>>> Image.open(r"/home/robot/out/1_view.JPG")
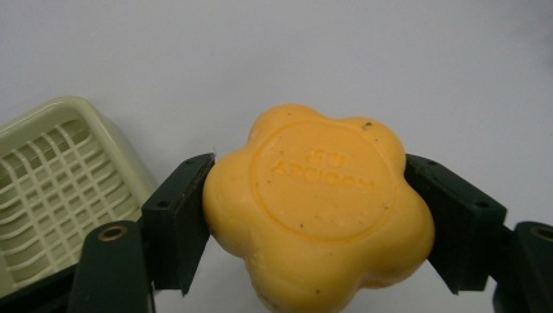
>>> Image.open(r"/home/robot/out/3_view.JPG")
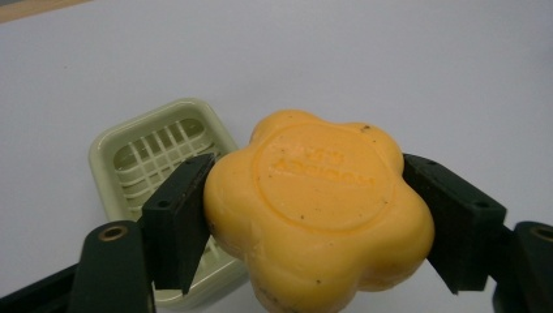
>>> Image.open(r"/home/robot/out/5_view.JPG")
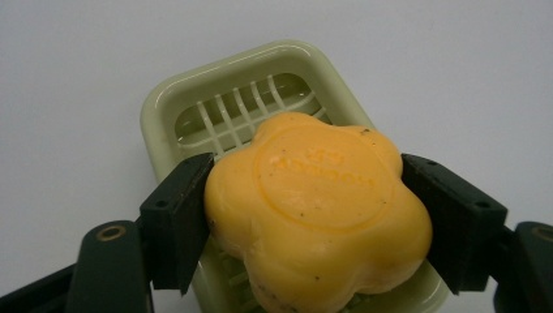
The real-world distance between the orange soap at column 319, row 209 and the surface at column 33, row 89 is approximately 18 cm.
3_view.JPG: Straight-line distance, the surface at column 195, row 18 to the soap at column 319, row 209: 29 cm.
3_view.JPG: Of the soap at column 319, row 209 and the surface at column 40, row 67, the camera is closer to the soap at column 319, row 209.
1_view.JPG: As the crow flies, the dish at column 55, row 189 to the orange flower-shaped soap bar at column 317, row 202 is 17 cm.
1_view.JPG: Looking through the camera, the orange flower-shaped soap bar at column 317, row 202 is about 7 cm away.
